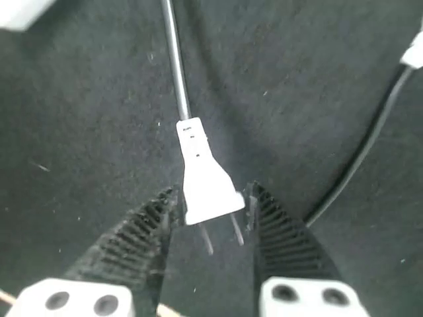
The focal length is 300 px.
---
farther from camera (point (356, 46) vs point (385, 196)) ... point (385, 196)
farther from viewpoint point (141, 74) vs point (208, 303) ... point (208, 303)
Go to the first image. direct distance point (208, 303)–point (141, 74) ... 134 millimeters
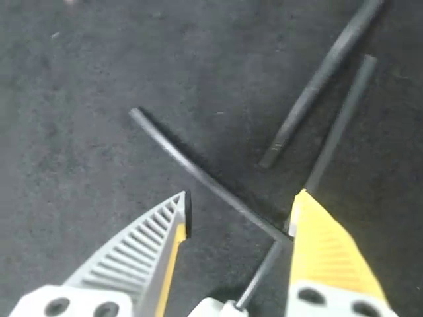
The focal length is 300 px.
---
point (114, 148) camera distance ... 141 millimeters
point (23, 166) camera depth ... 146 millimeters
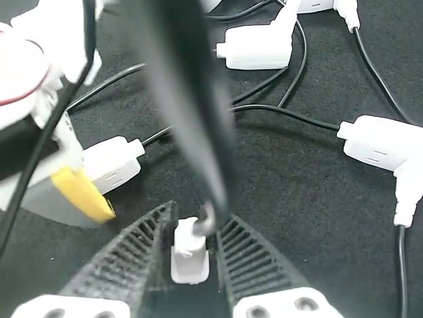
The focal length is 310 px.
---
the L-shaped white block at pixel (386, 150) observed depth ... 184 millimeters
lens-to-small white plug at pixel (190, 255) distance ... 117 millimeters
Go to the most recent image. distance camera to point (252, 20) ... 251 millimeters
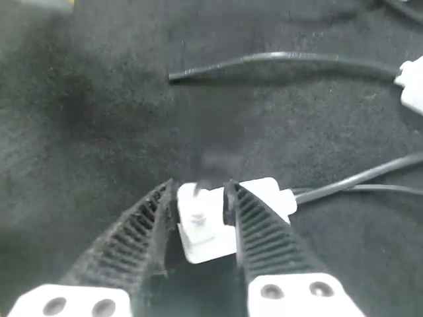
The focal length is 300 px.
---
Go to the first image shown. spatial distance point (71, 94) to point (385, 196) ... 163 millimeters
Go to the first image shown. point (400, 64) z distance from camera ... 136 millimeters
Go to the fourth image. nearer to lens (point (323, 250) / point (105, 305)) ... point (105, 305)
